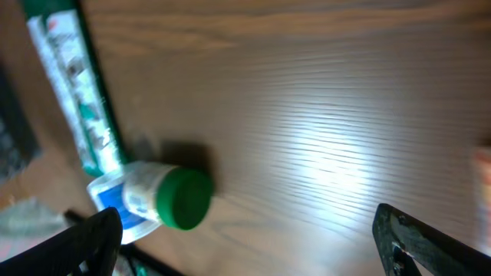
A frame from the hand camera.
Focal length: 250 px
Depth aside, aligning with the light green packet seen at 57,26 needs a move of 23.1 cm left and 6.9 cm up.
Along the camera's viewing axis, the wide green cap seen at 185,191 is 25.9 cm out.
The distance separating the green-lidded jar seen at 167,190 from the fingertips is 17.7 cm.
The wide green cap seen at 185,191 lies to the gripper's left.
The forward offset of the light green packet seen at 57,26 from the gripper's fingertips along the gripper's pointing direction is 25.9 cm.
